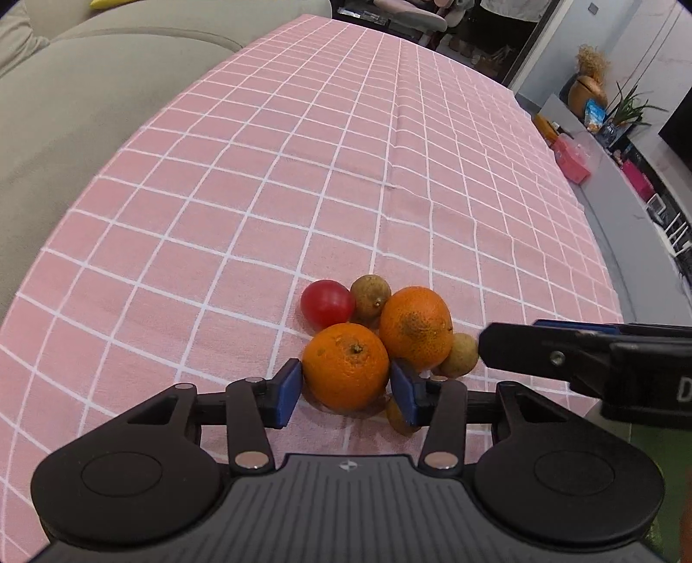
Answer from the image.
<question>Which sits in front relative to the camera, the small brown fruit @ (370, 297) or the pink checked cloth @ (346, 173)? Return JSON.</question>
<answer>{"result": "small brown fruit"}</answer>
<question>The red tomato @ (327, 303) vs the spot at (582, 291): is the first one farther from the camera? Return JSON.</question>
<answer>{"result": false}</answer>
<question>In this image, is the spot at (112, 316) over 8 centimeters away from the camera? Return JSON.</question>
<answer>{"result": true}</answer>
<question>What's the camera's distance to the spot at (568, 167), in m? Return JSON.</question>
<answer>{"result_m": 1.55}</answer>
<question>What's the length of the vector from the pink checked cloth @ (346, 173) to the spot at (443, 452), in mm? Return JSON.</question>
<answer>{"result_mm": 251}</answer>
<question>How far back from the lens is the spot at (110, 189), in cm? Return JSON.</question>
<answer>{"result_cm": 19}</answer>
